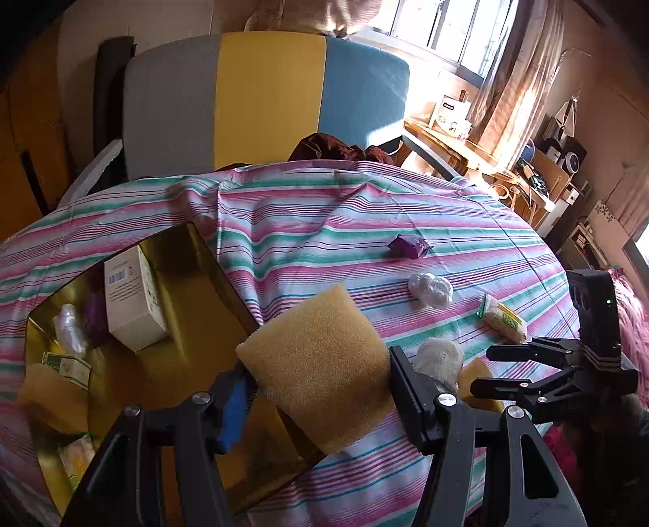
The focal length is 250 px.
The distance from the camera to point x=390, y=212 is 439 mm.
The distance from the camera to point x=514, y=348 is 207 mm.
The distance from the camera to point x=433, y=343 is 234 mm.
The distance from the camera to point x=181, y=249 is 272 mm.
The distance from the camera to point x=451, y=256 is 402 mm.
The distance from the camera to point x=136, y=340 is 194 mm.
